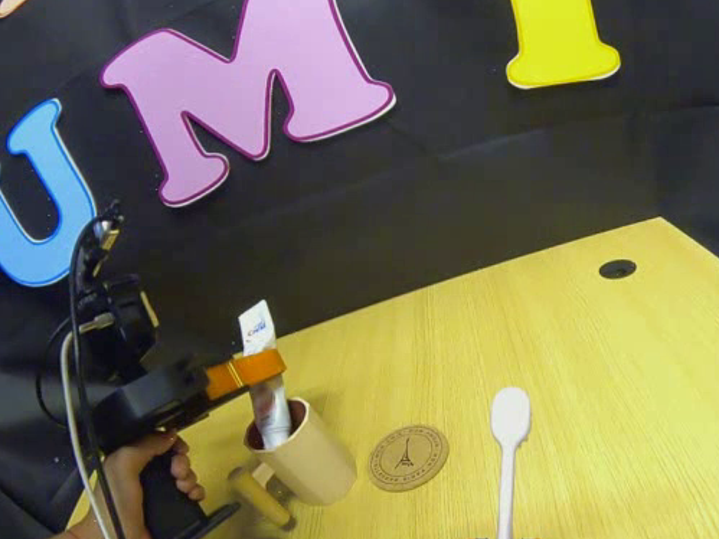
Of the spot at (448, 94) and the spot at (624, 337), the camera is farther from the spot at (448, 94).
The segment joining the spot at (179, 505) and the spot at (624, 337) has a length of forty-seven centimetres.
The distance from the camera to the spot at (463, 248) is seventy-two centimetres.
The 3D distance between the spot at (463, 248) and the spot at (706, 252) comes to thirty-seven centimetres.
